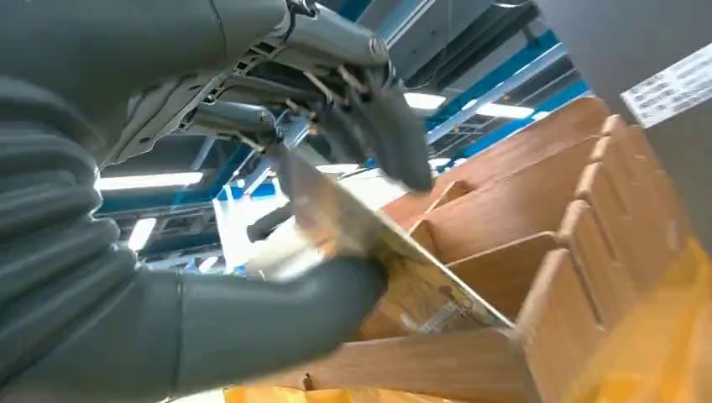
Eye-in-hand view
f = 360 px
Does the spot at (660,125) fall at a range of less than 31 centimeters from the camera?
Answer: Yes.
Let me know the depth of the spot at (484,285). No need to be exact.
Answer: 11 centimeters.
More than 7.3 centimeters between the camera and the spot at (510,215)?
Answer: Yes.
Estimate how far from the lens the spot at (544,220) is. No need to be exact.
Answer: 16 centimeters.
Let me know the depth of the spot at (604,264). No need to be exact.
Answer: 10 centimeters.
